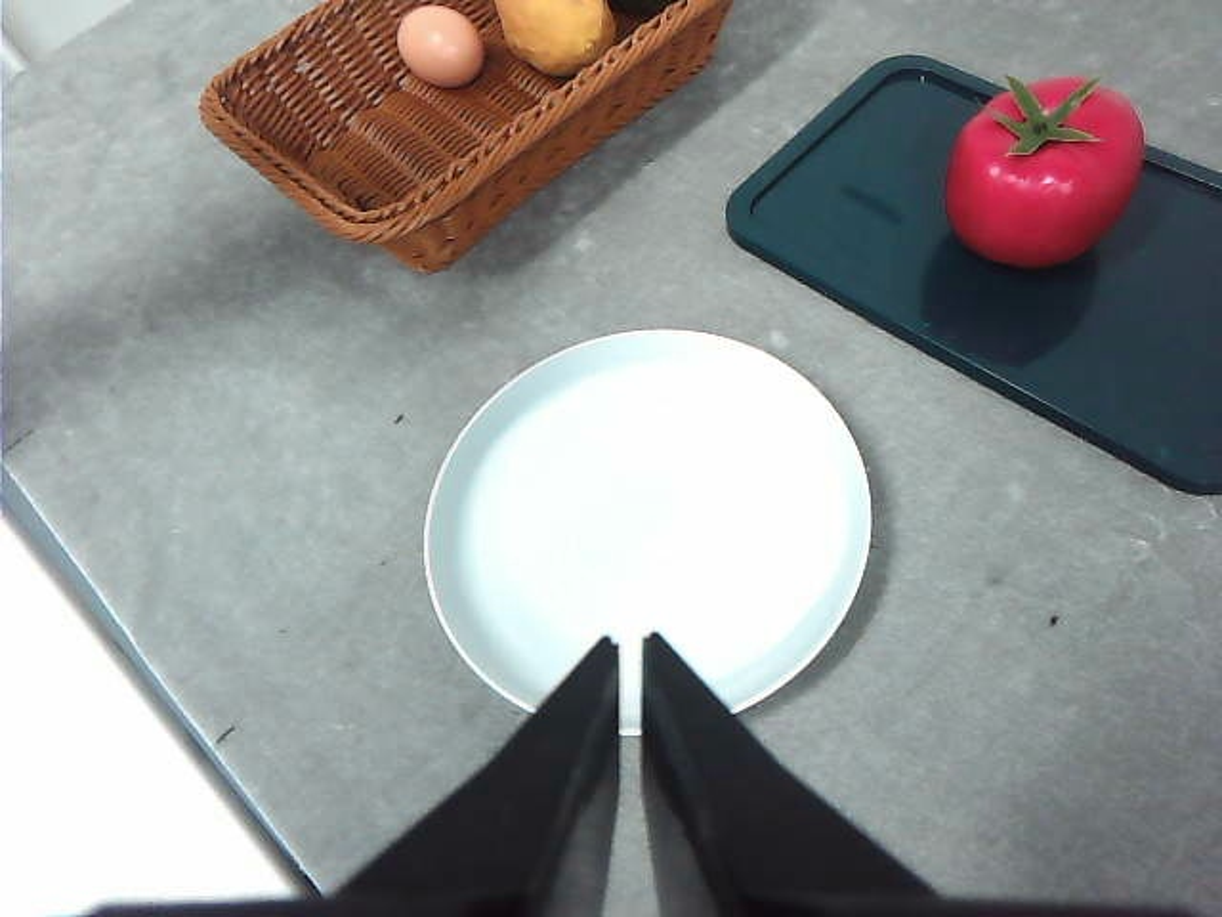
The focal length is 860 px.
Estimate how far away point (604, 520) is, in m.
0.372
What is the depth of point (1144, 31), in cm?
47.4
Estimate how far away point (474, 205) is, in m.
0.445
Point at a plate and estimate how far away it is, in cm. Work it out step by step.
Position in the image: (646, 512)
Endpoints: (427, 576), (868, 482)
Apparent size = √((868 - 427)² + (576 - 482)²) = 451 px
Actual size ≈ 18.4 cm
Depth = focal length × actual size / apparent size = 860 × 18.4 / 451 = 35.1 cm
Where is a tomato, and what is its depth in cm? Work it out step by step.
Position in the image: (1045, 169)
Endpoints: (1020, 266), (1067, 77)
Apparent size = √((1067 - 1020)² + (266 - 77)²) = 195 px
Actual size ≈ 8.1 cm
Depth = focal length × actual size / apparent size = 860 × 8.1 / 195 = 35.7 cm
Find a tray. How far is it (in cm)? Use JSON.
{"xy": [993, 270], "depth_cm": 40.6}
